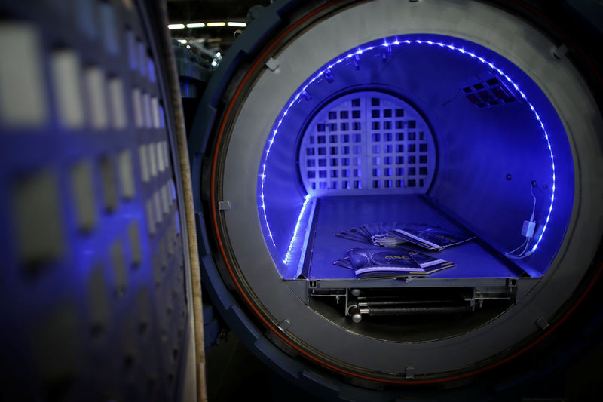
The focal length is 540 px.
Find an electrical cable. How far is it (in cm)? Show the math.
Pixel: (527, 238)
Edge pixels: (518, 259), (533, 186)
Span in pixels = sqrt((533 - 518)^2 + (259 - 186)^2) = 75 px
Real span ≈ 30.5 cm
Distance from the camera = focal length * real span / span in pixels = 540 * 30.5 / 75 = 219.6 cm
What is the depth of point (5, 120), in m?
0.89
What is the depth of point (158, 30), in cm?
132.5
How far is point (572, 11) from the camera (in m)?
1.82
